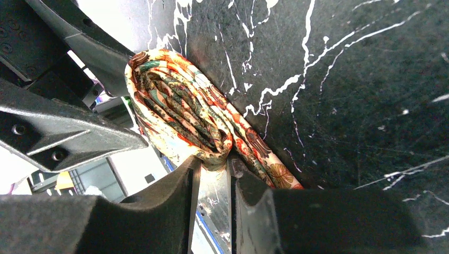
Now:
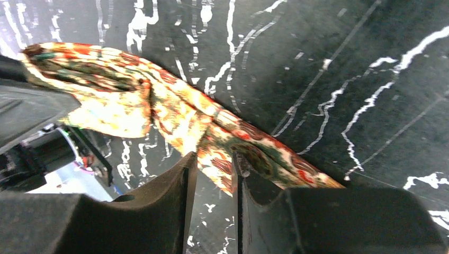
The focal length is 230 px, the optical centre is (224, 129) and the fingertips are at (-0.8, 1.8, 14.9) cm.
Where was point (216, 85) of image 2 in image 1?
[274, 101]
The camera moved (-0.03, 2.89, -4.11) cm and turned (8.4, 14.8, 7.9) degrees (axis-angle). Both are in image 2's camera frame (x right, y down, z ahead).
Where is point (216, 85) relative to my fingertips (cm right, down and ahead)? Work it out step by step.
Same point in image 1: (274, 101)
Lens distortion: small
Corrected for the turn = (274, 101) rotated by (-8.4, -14.8, -7.9) degrees = (212, 133)
Disparity in y = 133 - 85 = 48 px
Pixels from centre = 133 - 129 = 4 px
Depth = (focal length * move down - pixels from centre * move ahead) / disparity = (230 * 2.89 - 4 * (-4.11)) / 48 = (664.7 - (-16.44)) / 48 = 681.14 / 48 = 14.2 cm
Right of the camera = (x - centre x) * depth / focal length = (216 - 224) * 14.2 / 230 = -0.5 cm
Down from the camera = (y - centre y) * depth / focal length = (85 - 129) * 14.2 / 230 = -2.7 cm
Offset = (right, down, depth) - fingertips = (-0.5, -2.7, 14.2) - (-0.8, 1.8, 14.9) = (0.3, -4.5, -0.7) cm
Between the fingers? no
